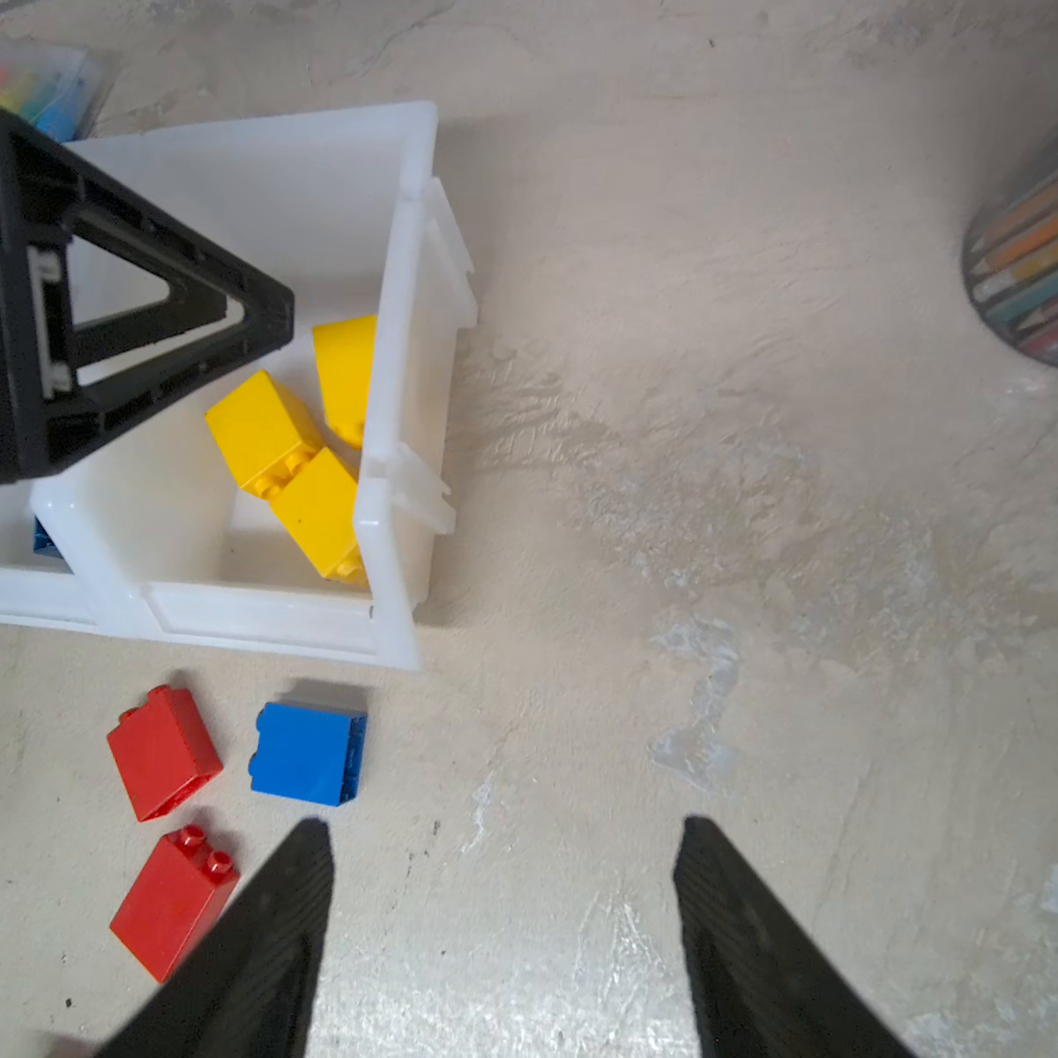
**I need to know whether the blue lego near [305, 762] is narrow enough for fingers that open to 2 cm. Is it?**
no

**The blue lego near [305, 762] doesn't move. Which direction in the frame, up or down, does the yellow brick near [264, 431] have to travel to reach it?**
down

**Holding the camera still, in which sideways direction must the yellow brick near [264, 431] be moved to be centred in the image?**
right

**Hey, quick question: would the yellow brick near [264, 431] be narrow enough for the gripper if the fingers open to 6 cm?**
yes

